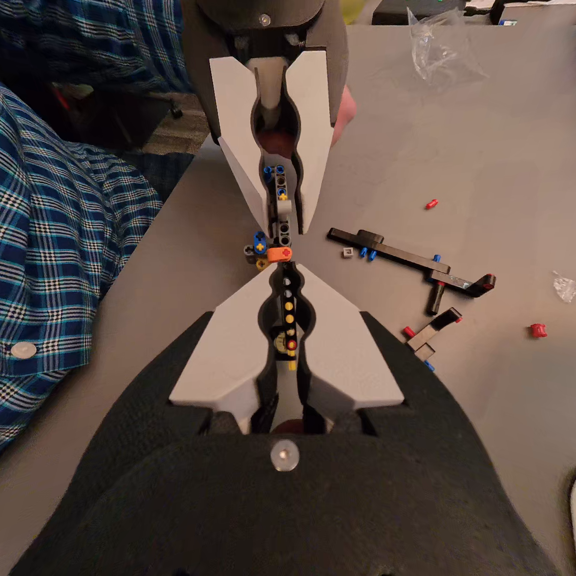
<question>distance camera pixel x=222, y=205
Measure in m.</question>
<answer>0.254</answer>
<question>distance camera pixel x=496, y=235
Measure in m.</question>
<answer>0.208</answer>
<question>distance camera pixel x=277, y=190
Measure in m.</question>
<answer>0.153</answer>
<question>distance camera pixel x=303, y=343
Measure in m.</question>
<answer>0.080</answer>
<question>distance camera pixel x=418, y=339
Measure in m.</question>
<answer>0.172</answer>
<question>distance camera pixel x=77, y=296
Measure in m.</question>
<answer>0.169</answer>
